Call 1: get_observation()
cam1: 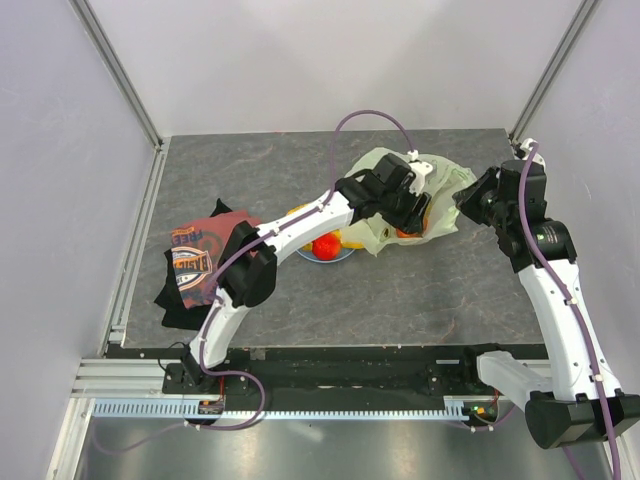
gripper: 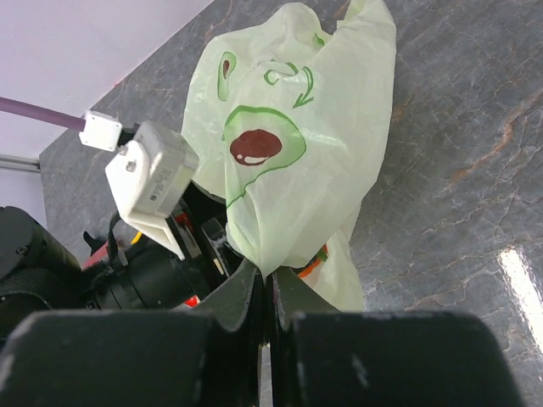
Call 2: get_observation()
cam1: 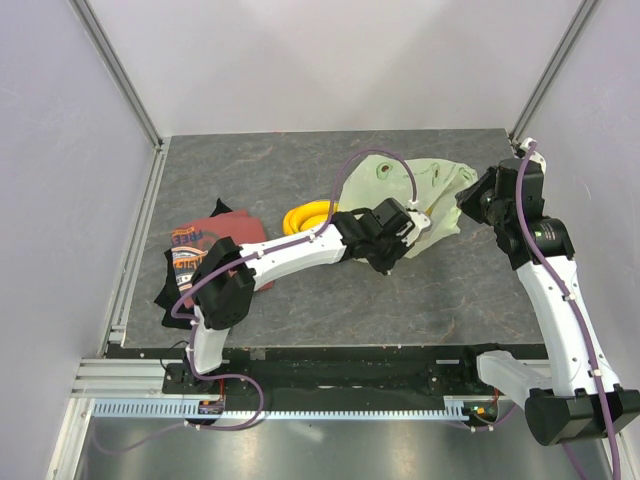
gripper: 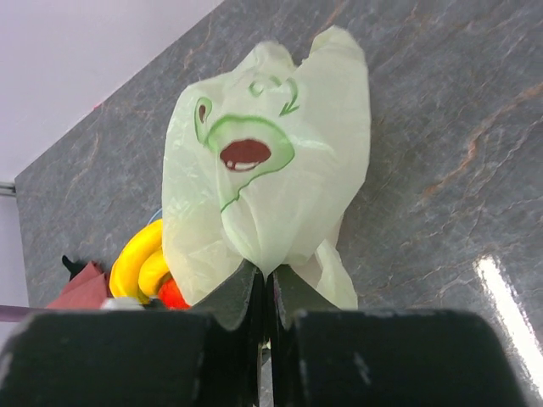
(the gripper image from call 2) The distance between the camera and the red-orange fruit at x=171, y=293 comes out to 458 millimeters.
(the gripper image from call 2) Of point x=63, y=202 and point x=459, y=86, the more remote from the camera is point x=63, y=202.
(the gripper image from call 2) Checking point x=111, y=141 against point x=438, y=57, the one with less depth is point x=438, y=57.
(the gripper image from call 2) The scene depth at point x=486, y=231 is 347 millimeters.
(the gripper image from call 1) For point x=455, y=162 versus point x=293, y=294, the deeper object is point x=455, y=162.
